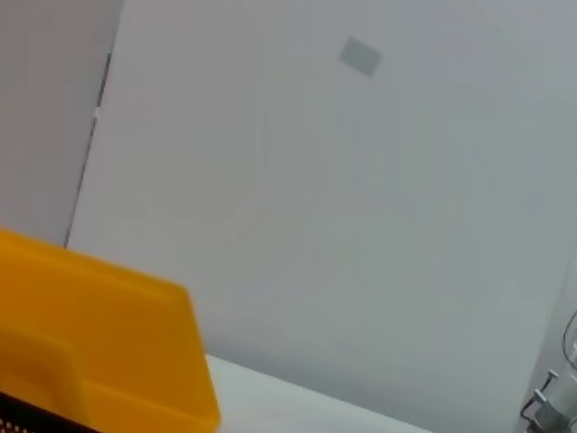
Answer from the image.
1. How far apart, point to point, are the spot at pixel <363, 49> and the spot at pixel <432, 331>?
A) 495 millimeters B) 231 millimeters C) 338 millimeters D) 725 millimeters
B) 231 millimeters
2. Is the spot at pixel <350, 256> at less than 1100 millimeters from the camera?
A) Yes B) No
A) Yes
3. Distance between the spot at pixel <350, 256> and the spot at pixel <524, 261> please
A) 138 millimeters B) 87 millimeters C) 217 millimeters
A) 138 millimeters
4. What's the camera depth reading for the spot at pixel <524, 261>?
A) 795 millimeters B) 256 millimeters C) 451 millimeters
A) 795 millimeters
